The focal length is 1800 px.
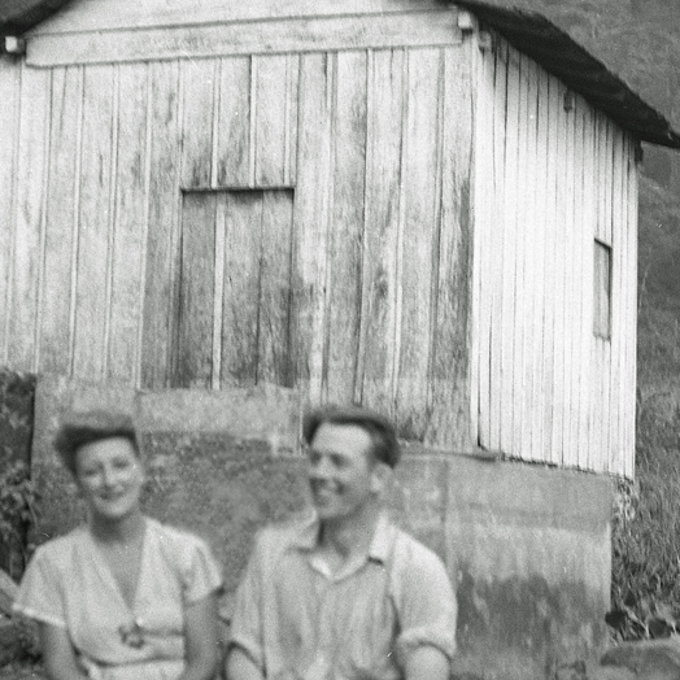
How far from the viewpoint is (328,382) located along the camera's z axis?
12.6 meters

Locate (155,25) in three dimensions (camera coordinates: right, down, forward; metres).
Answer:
(-1.37, -2.33, 13.52)

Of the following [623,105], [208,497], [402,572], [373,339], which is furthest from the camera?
[623,105]

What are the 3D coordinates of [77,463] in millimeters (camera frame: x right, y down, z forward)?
(-844, 399, 5791)

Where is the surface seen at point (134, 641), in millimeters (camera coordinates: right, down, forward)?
(-673, 987, 5863)

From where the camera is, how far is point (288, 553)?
5928mm

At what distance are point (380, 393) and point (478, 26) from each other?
2650mm

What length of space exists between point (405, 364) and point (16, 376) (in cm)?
265

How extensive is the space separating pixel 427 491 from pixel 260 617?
4285 millimetres

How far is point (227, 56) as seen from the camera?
13.3m

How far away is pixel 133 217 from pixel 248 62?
1420 mm

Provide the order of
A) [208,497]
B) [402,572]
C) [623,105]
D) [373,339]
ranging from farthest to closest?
[623,105]
[373,339]
[208,497]
[402,572]

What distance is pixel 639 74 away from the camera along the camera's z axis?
1838 inches

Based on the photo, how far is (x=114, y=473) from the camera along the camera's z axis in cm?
574

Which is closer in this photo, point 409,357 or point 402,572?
point 402,572

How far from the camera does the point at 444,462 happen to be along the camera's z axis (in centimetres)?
1009

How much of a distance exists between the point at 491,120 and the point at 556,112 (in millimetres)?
1566

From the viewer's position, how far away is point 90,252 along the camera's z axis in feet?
44.3

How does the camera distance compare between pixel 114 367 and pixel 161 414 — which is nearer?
pixel 161 414

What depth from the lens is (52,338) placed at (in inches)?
532

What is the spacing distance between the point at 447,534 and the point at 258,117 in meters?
4.27

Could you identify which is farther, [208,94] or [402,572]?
[208,94]

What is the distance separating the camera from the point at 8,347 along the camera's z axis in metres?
13.6
